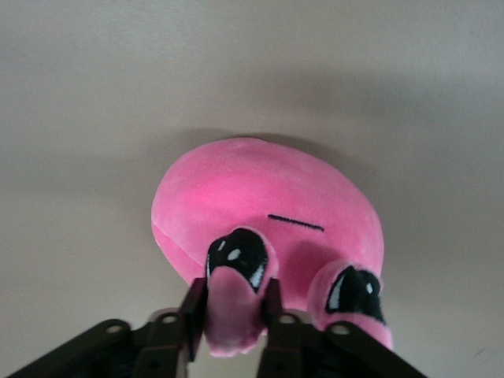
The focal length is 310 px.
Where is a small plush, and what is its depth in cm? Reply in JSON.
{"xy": [250, 210], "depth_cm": 18.5}
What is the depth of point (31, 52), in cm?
25.9
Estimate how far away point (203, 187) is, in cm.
19.6
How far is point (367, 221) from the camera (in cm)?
19.9
